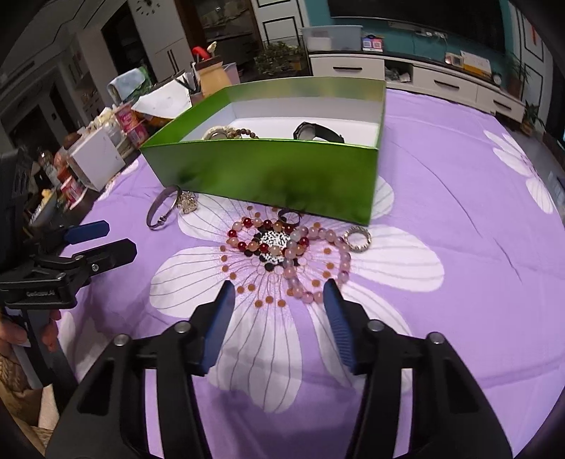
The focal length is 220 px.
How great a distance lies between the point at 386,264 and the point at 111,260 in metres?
0.20

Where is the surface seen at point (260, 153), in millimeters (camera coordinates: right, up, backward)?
(-14, 58, -159)

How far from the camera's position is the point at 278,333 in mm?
135

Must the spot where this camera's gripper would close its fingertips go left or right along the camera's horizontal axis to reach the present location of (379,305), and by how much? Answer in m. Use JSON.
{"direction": "right", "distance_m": 0.067}

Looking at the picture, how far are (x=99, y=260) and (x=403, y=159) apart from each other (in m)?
0.31

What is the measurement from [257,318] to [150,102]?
0.57m

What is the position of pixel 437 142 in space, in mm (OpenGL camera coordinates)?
(225, 124, -230)

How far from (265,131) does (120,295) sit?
30.0cm

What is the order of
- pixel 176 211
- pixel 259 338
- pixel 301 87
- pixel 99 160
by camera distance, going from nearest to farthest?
pixel 259 338 < pixel 176 211 < pixel 301 87 < pixel 99 160

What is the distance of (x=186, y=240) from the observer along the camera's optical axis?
20.5 cm

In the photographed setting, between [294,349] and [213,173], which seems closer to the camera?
[294,349]

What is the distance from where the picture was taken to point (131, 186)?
0.32 m

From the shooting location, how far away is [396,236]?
16.0cm

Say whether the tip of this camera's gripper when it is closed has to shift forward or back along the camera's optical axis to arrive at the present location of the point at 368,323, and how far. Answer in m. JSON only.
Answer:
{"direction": "back", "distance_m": 0.052}

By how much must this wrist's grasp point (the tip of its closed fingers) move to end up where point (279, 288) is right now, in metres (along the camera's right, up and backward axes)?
(-0.001, -0.006, -0.026)

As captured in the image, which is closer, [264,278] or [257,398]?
[257,398]

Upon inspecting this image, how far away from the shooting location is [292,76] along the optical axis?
4.648 ft

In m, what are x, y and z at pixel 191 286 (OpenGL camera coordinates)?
(-0.075, -0.048, -0.171)

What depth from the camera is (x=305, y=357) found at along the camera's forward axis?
0.12m

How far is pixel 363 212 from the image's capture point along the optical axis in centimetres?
16.2

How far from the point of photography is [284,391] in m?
0.11

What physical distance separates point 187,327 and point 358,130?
0.30 metres

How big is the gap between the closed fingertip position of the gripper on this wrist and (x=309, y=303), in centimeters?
2.8

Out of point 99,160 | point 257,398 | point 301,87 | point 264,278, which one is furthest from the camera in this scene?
point 99,160

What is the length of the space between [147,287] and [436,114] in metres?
0.52

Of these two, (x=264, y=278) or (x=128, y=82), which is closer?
(x=264, y=278)

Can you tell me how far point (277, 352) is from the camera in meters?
0.13
